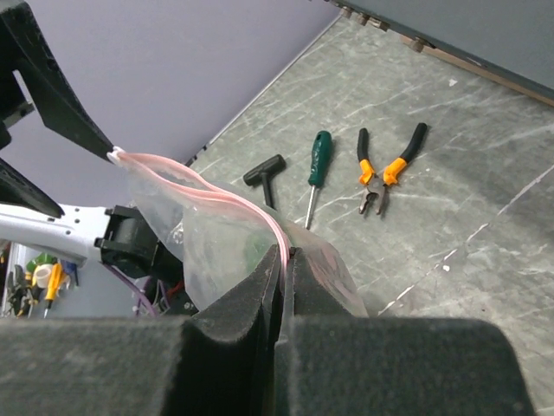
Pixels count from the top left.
The spot at pixel (543,277) closer than the spot at pixel (119,284)? Return a boolean.
Answer:
true
How far into the scene is the spot at pixel (367,100), counting from the camera (cm)? No need to be exact.
Answer:
56 centimetres
Please report the distance between the lens and the spot at pixel (526,268). Report lengths in cm. No need to be exact.
Answer:
33 centimetres
Tell me how far into the scene the spot at pixel (236,158) sits, measured from the camera. Report lengths in cm. No need to be exact.
Answer:
70 centimetres
Along the viewing direction, how far away is the spot at pixel (414,132) (cm)? No need to be exact.
Answer:
47 centimetres
In this picture, how far from the camera is the spot at pixel (445,40) (cm)? No need to be exact.
Answer:
21 centimetres
how far away is the spot at pixel (543,277) from the spot at pixel (236,158)
Report lengths in cm. No need to be exact.
Answer:
51 centimetres
What's the straight distance from the spot at pixel (414,132) over to the spot at pixel (119,284) (cm)? No need to be exact.
Answer:
59 centimetres
